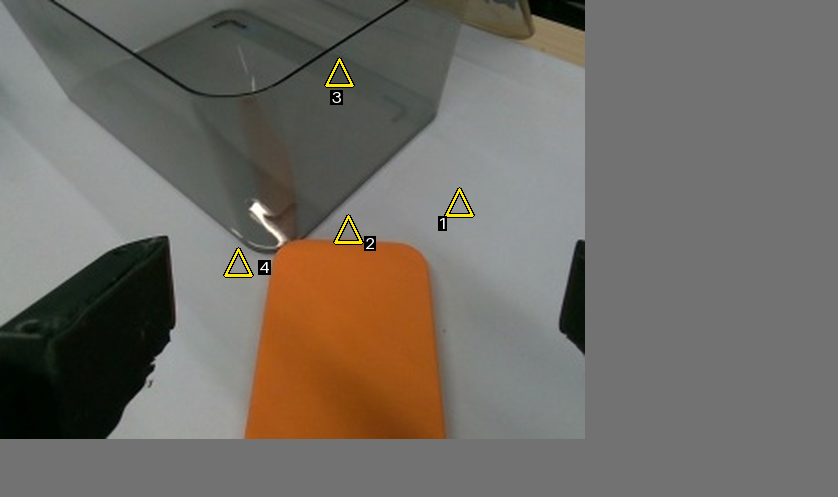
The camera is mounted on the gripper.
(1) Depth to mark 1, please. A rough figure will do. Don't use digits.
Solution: eight inches
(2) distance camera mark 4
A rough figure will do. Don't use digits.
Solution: eight inches
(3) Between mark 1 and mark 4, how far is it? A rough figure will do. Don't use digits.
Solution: five inches
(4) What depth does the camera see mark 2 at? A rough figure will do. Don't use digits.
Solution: eight inches
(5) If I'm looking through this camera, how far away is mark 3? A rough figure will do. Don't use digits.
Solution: six inches
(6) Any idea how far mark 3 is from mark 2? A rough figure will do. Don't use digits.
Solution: three inches
